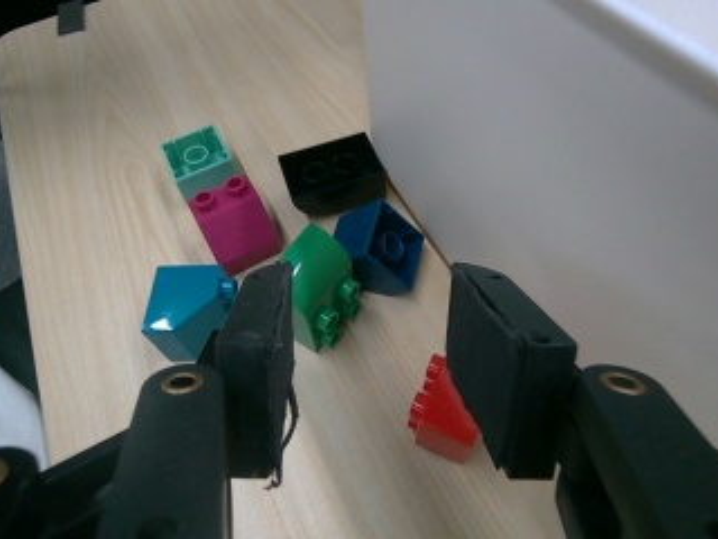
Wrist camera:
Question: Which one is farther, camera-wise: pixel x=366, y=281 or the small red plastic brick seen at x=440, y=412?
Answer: The farther one is pixel x=366, y=281.

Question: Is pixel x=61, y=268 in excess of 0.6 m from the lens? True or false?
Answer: False.

